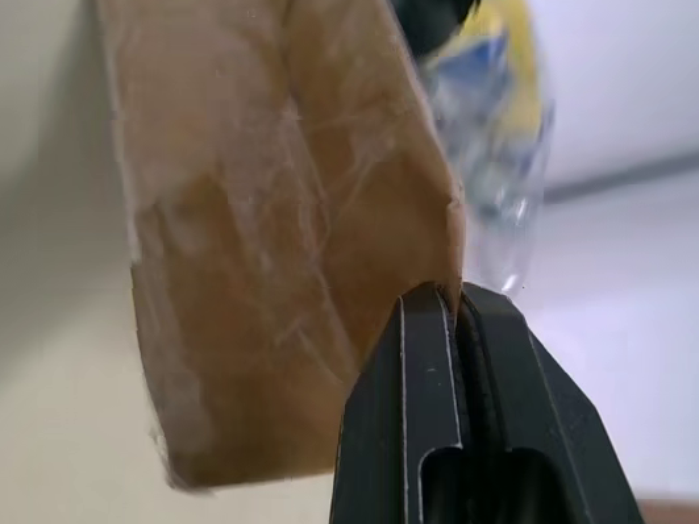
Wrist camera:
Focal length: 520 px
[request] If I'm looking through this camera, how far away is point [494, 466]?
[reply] 6.0 centimeters
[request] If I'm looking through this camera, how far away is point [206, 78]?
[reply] 14.3 centimeters
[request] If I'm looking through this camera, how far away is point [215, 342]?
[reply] 11.1 centimeters
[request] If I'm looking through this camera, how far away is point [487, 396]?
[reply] 6.4 centimeters
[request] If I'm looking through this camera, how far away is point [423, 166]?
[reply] 9.9 centimeters
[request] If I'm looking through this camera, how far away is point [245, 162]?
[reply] 12.9 centimeters
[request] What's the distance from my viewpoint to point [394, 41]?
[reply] 11.5 centimeters
